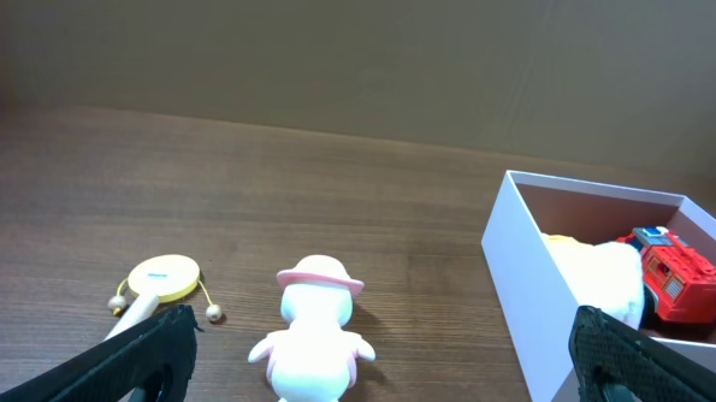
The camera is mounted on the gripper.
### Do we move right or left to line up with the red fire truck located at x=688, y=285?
right

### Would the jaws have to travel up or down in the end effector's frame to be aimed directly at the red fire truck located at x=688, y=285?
down

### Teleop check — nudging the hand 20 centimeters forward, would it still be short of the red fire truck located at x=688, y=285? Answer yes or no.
no

